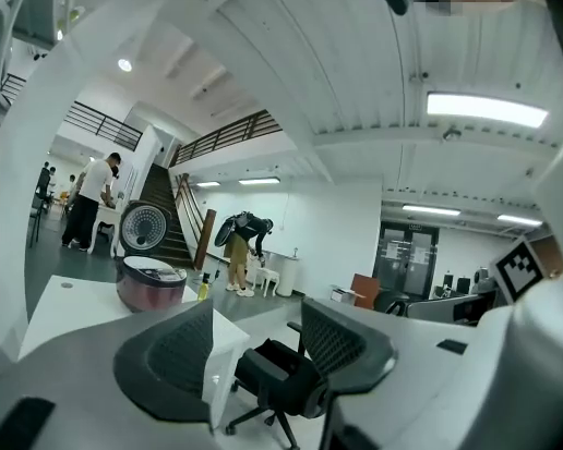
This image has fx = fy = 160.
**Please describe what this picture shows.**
A wide-angle view from a gripper shows a white, high-ceilinged indoor space with a staircase, several people, a white table holding a dark red rounded appliance, and a black office chair.

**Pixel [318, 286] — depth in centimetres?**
306 centimeters

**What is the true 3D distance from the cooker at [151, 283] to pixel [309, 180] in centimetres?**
362 centimeters

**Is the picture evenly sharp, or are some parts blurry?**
Some parts are blurry, especially the gripper parts close to the camera at the bottom and right edges.

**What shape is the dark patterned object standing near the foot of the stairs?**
It is round, like a disc.

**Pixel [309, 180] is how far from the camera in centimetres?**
368 centimeters

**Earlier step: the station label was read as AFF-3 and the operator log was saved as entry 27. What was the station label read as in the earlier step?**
The station label was read as AFF-3.

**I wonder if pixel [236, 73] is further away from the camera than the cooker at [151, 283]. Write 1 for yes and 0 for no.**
1

